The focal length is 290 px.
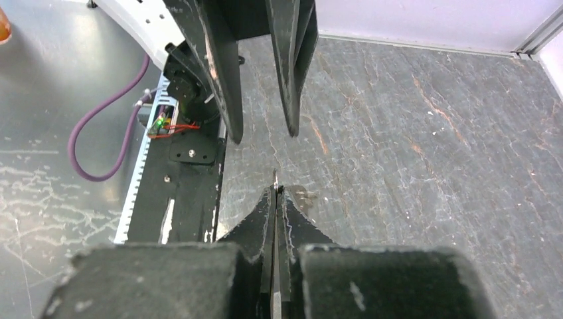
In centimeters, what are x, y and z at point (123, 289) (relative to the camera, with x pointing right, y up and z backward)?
(-1.7, -1.4, -3.1)

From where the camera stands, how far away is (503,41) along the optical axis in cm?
71.4

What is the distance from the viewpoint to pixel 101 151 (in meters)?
0.43

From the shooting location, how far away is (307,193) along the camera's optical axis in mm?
444

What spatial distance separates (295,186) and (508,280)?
0.34 metres

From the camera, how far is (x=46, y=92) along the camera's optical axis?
469mm

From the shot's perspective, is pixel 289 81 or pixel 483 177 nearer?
pixel 289 81

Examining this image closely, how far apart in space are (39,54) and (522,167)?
2.918 ft

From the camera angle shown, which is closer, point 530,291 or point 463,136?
point 530,291

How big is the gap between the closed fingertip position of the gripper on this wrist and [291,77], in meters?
0.06

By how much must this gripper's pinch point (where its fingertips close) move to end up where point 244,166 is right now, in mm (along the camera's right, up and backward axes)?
(-54, 7, -304)

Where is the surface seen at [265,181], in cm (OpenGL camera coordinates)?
(-2.2, -3.3, -44.5)

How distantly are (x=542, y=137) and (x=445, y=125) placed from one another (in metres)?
0.20

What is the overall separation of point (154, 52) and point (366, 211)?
0.37 meters

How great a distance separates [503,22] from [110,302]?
906 mm

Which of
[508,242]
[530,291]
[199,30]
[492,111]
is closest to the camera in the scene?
[199,30]

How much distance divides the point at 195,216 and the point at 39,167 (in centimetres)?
23.7

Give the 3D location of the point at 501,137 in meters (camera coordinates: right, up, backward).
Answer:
(0.424, 0.043, -0.544)

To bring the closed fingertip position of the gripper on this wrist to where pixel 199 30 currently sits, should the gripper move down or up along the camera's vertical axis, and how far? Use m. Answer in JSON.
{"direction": "up", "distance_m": 0.083}

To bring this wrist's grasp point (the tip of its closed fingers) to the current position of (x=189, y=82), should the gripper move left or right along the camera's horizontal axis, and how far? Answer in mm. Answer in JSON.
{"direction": "left", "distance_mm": 113}

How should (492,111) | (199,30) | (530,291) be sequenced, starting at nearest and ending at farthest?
(199,30) → (530,291) → (492,111)

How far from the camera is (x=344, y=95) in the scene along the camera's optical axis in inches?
21.58

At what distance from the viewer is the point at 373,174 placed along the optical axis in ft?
1.55

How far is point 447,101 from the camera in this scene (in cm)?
57.3

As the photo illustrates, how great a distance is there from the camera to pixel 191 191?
0.42 metres

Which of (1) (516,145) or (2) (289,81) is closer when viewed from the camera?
(2) (289,81)

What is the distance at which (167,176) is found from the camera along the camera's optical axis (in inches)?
16.71
